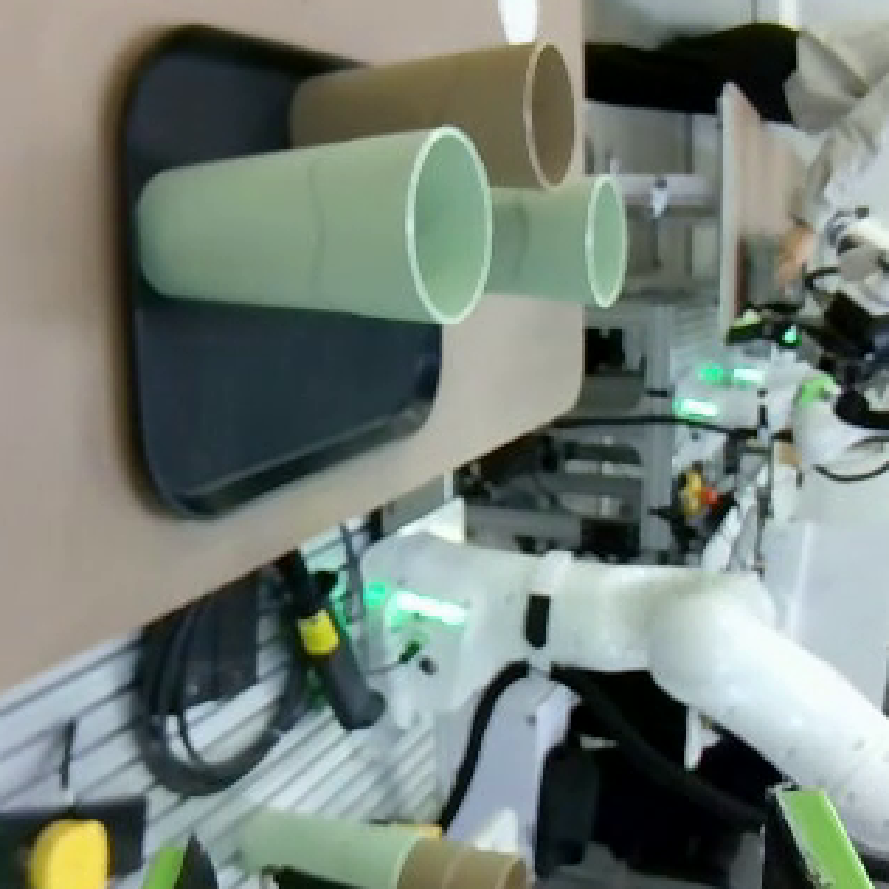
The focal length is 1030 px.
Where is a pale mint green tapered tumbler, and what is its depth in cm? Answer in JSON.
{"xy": [369, 226], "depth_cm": 41.4}
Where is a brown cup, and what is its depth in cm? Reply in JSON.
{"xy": [457, 879], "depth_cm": 79.1}
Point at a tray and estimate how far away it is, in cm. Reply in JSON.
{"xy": [251, 400], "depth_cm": 59.2}
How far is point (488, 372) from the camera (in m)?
0.908
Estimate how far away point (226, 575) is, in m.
0.579
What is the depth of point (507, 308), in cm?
94.2
